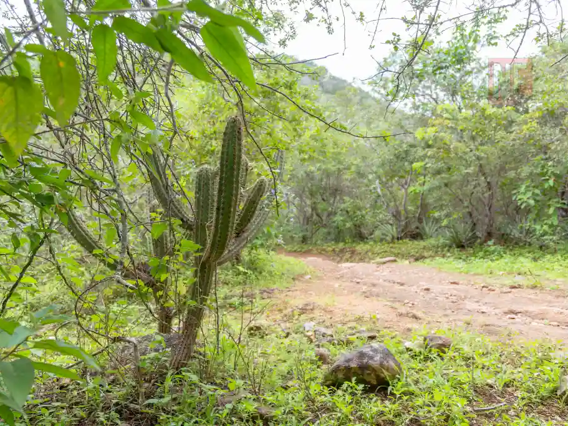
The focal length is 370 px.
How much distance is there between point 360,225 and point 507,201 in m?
5.40

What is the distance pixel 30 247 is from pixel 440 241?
1057cm

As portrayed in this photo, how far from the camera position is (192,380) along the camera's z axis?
227 cm

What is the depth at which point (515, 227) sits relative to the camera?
9201mm

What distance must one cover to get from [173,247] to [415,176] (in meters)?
11.6

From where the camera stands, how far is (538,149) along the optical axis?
840 centimetres

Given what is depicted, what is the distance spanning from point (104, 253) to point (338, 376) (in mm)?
1755

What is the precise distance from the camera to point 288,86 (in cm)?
469

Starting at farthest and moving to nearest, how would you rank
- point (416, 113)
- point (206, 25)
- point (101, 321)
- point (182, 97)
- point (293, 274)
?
point (416, 113), point (293, 274), point (182, 97), point (101, 321), point (206, 25)

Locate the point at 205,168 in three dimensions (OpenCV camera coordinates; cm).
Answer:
(-60, -34, 283)

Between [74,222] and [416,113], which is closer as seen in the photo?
[74,222]

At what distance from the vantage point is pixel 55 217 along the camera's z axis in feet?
3.71

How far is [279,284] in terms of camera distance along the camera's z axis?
21.3ft

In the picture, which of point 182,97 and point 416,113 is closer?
point 182,97

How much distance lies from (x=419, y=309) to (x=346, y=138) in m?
7.46

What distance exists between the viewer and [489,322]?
411 cm

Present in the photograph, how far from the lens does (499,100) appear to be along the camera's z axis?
34.4 feet

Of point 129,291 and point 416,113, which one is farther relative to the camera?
point 416,113

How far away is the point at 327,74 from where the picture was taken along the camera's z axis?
22.5 ft

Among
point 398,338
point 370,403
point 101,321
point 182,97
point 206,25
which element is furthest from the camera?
point 182,97

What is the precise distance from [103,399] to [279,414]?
0.97 meters

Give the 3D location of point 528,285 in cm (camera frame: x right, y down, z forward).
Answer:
(367, 109, 577)

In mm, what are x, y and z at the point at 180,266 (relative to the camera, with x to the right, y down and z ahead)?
(-594, 307, 2124)
